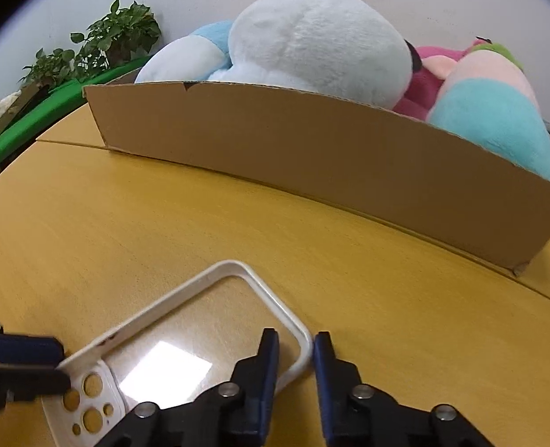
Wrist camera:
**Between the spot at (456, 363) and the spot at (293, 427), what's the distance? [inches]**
That's roughly 3.4 in.

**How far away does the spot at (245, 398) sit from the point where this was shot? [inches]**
The camera is 2.7 in from the spot at (245, 398).

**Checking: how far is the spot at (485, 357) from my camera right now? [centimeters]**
The camera is 9.7 cm from the spot at (485, 357).

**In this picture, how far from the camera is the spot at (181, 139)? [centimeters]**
I'd say 19.7 cm.

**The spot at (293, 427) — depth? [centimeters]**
It's 8.7 cm away.

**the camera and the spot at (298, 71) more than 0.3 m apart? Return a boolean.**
false

